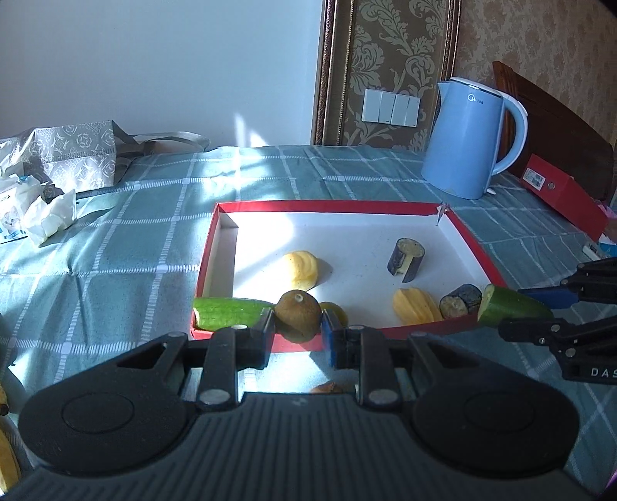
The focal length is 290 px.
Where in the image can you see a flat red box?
(563,193)

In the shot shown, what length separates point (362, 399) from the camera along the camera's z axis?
0.196 feet

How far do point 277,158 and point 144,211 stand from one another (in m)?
0.28

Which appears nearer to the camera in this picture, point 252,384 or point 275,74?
point 252,384

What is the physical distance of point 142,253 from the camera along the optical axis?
30.2 cm

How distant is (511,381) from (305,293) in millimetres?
112

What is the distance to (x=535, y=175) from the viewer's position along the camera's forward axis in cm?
56.4

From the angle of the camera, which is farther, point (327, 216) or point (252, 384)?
point (327, 216)

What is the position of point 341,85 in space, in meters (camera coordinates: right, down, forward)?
(0.101, -0.388, 0.619)

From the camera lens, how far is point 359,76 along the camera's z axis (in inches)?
24.39

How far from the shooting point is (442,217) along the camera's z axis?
0.38m

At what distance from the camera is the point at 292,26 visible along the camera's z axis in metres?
0.55

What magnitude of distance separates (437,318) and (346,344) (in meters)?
0.17

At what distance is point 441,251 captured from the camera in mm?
347

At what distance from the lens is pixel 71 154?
1.218 ft

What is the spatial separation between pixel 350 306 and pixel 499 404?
0.22 meters

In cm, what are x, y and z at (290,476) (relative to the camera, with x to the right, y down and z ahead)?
(-0.1, 4.1, 3.9)

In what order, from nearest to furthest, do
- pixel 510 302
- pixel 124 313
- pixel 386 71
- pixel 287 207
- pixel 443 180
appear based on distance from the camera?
pixel 510 302 < pixel 124 313 < pixel 287 207 < pixel 443 180 < pixel 386 71
